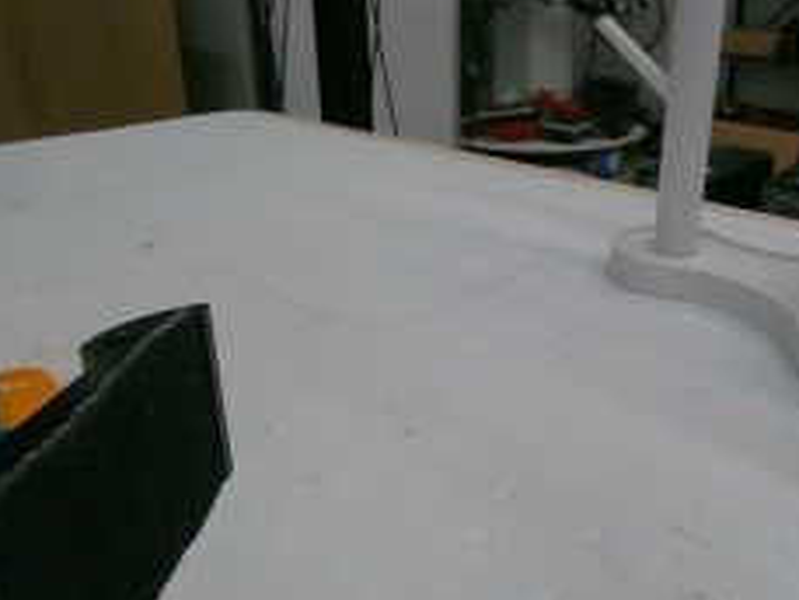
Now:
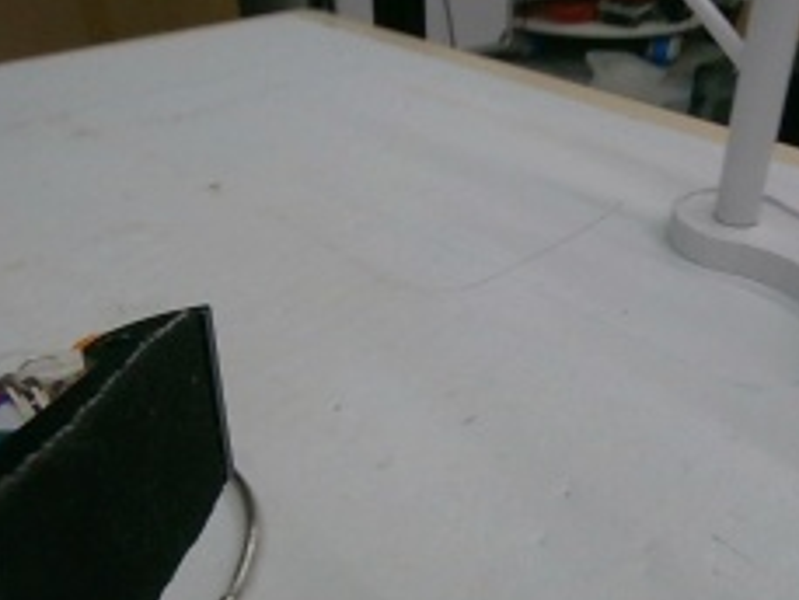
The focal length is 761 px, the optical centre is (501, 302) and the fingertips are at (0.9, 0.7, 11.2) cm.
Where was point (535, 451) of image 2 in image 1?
[478, 458]
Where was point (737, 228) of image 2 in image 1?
[677, 257]
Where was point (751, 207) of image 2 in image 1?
[690, 239]
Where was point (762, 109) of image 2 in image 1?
[690, 140]
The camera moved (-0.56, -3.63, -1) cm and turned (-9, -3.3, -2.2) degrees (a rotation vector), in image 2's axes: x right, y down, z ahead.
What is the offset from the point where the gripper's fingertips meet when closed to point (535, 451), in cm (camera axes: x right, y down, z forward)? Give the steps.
Match in image 1: (478, 458)
Lens distortion: small
Corrected for the turn = (478, 458) rotated by (9, 3.3, 2.2) degrees = (518, 336)
Parallax in y = 336 - 451 = -115 px
Pixels from centre = 336 - 302 = 34 px
Depth = (focal length * move down - pixels from centre * move ahead) / parallax = (761 * (-3.63) - 34 * (-1)) / (-115) = (-2762.43 - (-34)) / (-115) = -2728.43 / (-115) = 23.7 cm
Right of the camera = (x - centre x) * depth / focal length = (535 - 501) * 23.7 / 761 = 1.1 cm
Down from the camera = (y - centre y) * depth / focal length = (451 - 302) * 23.7 / 761 = 4.6 cm
From the fingertips = (right, down, depth) - fingertips = (1.1, 4.6, 23.7) - (0.9, 0.7, 11.2) = (0.2, 3.9, 12.5) cm
Is that point where the fingertips would close? no
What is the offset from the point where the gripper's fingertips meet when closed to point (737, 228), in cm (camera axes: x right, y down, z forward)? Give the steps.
Match in image 1: (677, 257)
Lens distortion: small
Corrected for the turn = (677, 257) rotated by (9, 3.3, 2.2) degrees = (732, 141)
Parallax in y = 141 - 228 = -87 px
Pixels from centre = 141 - 302 = -161 px
Depth = (focal length * move down - pixels from centre * move ahead) / parallax = (761 * (-3.63) - (-161) * (-1)) / (-87) = (-2762.43 - 161) / (-87) = -2923.43 / (-87) = 33.6 cm
Right of the camera = (x - centre x) * depth / focal length = (737 - 501) * 33.6 / 761 = 10.4 cm
Down from the camera = (y - centre y) * depth / focal length = (228 - 302) * 33.6 / 761 = -3.3 cm
From the fingertips = (right, down, depth) - fingertips = (10.4, -3.3, 33.6) - (0.9, 0.7, 11.2) = (9.5, -4.0, 22.4) cm
Is that point where the fingertips would close? no
